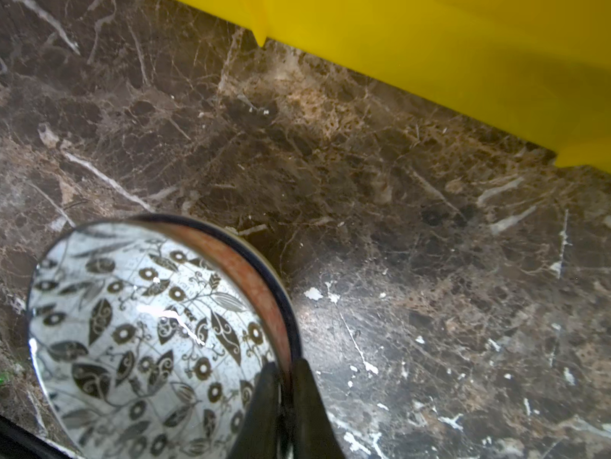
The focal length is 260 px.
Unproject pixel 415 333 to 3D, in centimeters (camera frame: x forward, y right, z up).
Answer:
(16.0, 6.5, -5.8)

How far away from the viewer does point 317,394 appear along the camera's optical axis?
76 mm

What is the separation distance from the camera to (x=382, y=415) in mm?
171

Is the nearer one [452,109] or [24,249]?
[452,109]

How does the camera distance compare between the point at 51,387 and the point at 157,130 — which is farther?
the point at 157,130

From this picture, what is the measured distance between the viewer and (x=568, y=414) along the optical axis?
0.16 meters

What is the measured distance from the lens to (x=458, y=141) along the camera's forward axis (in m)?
0.14

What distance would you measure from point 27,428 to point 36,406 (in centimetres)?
2.6

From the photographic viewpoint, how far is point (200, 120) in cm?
15.0

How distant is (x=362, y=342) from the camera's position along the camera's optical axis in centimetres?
16.4

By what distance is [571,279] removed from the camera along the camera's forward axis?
14.8cm

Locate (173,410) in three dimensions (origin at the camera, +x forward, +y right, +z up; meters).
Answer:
(0.135, -0.072, -0.092)

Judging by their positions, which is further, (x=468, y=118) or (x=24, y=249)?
(x=24, y=249)

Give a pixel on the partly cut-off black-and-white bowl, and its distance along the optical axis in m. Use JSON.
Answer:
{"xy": [142, 330], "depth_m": 0.139}

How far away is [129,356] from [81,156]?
0.410 feet

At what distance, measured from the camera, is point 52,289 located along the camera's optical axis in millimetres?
108

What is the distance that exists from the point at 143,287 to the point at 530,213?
0.689 feet

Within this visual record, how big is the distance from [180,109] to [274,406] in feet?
0.50
